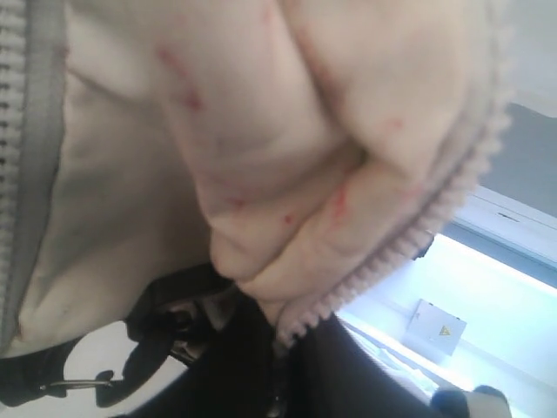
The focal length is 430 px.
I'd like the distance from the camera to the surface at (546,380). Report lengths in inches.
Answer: 137.9 in.
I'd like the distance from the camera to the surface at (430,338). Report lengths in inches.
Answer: 145.6 in.
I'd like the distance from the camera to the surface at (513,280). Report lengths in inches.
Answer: 142.0 in.
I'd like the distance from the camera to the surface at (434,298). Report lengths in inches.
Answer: 146.4 in.
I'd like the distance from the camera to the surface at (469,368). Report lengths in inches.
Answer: 142.1 in.
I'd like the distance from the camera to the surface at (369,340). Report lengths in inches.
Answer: 146.7 in.
